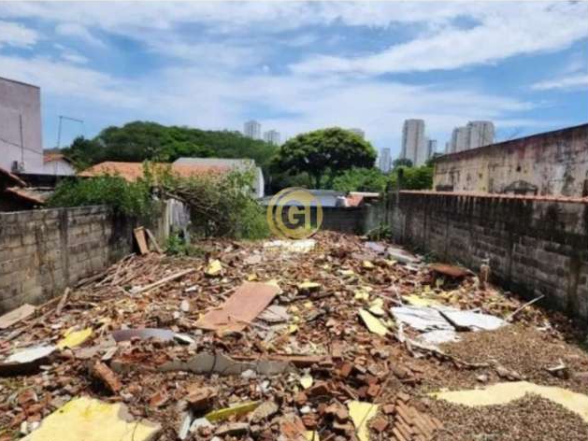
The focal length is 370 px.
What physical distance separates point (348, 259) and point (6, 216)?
5.76 m

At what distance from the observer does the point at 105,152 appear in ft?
114

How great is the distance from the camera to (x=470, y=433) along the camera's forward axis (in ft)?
8.24

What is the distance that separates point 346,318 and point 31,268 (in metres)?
4.23

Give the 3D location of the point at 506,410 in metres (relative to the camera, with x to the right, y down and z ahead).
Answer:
(1.58, 1.41, 2.77)

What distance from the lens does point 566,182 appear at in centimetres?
811

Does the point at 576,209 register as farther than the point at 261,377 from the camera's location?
Yes

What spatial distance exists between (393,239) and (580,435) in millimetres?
10367

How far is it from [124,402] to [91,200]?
5.20 metres

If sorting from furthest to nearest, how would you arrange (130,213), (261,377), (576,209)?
(130,213), (576,209), (261,377)

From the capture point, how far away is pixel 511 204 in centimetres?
584

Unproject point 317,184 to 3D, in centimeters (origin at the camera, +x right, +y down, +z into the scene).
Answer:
(211, -324, 3363)

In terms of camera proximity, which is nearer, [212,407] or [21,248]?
[212,407]

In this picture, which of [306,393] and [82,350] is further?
[82,350]

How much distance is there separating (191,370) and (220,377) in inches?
11.2

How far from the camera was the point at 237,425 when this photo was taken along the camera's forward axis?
266 cm

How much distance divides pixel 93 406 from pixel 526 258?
5584 mm

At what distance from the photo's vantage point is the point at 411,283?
21.2 feet

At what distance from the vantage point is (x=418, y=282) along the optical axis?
653 cm

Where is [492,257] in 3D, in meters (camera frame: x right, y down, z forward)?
(3.39, 0.63, 6.38)

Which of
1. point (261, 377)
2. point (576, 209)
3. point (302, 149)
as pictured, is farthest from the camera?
point (302, 149)

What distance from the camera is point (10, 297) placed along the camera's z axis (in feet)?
15.2

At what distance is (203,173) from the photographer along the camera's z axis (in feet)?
35.6
